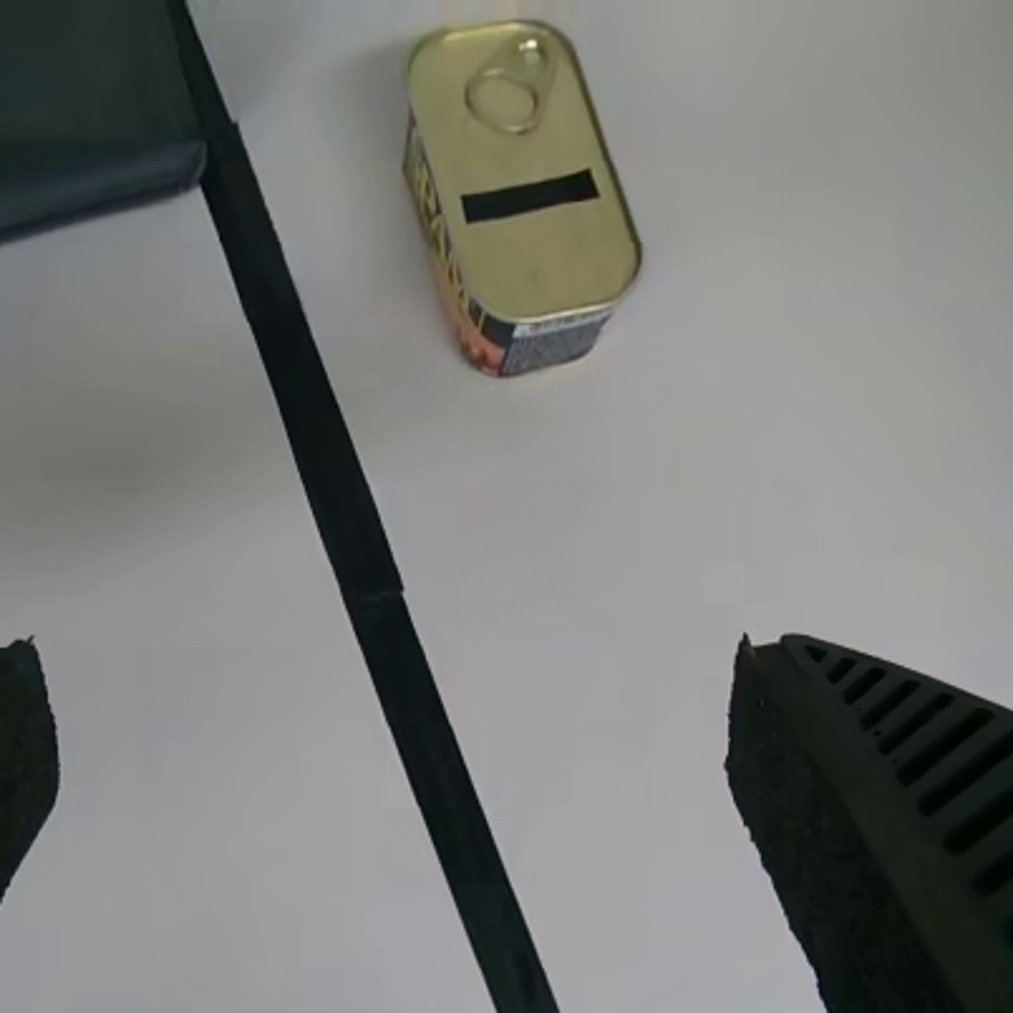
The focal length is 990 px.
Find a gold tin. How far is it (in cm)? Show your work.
Pixel: (507, 170)
Edge pixels: (421, 221), (612, 162)
Size in the image = sqrt((612 - 421)^2 + (221 - 162)^2) = 200 px
True size: about 6.2 cm
Distance = focal length * true size / size in the image = 990 * 6.2 / 200 = 30.7 cm
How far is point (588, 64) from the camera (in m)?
0.36
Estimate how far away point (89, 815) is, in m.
0.30
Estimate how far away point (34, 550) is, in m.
0.32
